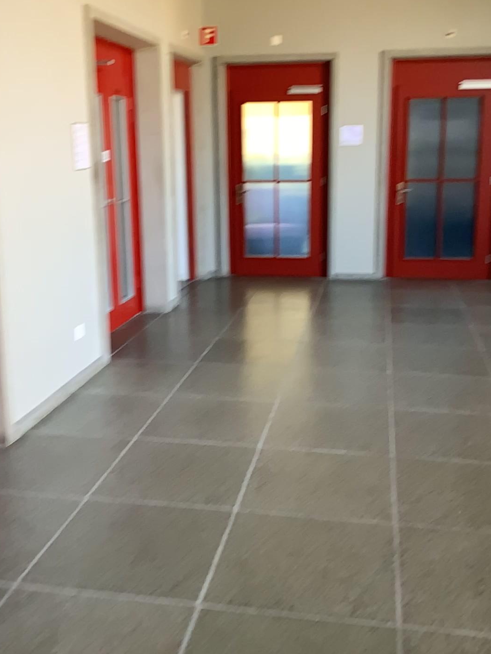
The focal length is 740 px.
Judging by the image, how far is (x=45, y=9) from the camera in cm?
419

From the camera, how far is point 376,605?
8.64ft

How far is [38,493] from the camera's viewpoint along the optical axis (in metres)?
3.43

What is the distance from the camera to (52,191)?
175 inches

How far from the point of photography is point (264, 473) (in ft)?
11.9

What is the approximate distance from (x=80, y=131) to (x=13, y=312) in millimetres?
1517

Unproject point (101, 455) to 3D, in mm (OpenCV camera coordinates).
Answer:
(-731, 650, 3815)

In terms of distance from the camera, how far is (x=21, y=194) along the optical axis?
4046 mm

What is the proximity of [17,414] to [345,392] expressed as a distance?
1.95m

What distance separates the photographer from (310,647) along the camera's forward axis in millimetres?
2432

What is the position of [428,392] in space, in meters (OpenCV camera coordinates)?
(1.14, 0.41, 4.63)

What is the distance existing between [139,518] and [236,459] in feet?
2.30

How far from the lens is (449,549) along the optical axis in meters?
2.97

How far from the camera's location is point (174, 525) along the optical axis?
3157 millimetres

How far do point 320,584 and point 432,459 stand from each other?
122cm

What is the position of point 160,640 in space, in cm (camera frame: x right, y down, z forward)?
(-27, 101, 247)
